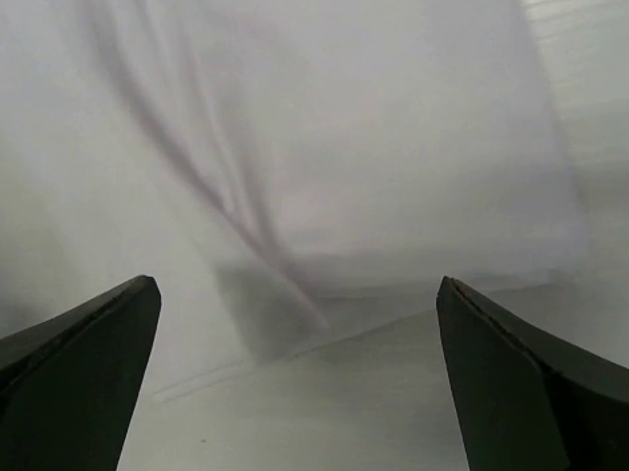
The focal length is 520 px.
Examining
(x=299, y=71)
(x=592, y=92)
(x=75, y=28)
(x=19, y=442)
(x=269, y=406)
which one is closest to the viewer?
(x=19, y=442)

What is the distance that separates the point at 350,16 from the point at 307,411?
6.33 inches

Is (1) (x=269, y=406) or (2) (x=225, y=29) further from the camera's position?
(1) (x=269, y=406)

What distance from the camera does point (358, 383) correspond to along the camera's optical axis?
217mm

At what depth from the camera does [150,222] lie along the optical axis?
22.4cm

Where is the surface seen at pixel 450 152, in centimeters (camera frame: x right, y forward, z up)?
(4.7, 18.1, 2.9)

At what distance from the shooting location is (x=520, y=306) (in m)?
0.188

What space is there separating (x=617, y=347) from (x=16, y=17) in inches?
10.58

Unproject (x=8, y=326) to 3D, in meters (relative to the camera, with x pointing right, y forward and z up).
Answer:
(-0.157, 0.267, -0.047)

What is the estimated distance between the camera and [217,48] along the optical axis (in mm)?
195

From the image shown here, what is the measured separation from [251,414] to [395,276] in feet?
0.317

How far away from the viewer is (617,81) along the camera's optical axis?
160 millimetres

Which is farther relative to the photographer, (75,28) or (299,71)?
(75,28)

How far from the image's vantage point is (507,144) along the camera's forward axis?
6.88 inches

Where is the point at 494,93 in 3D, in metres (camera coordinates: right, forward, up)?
(0.060, 0.172, 0.047)

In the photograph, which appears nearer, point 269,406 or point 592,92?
point 592,92

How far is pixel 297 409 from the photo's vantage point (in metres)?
0.229

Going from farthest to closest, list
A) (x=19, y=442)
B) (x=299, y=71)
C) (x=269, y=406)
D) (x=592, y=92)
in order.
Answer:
(x=269, y=406)
(x=299, y=71)
(x=592, y=92)
(x=19, y=442)

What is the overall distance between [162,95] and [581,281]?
0.563ft

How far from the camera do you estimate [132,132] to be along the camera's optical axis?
21.5 centimetres

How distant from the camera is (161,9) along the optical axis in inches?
7.76

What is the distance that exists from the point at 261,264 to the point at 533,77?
12.2cm

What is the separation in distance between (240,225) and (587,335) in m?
0.137
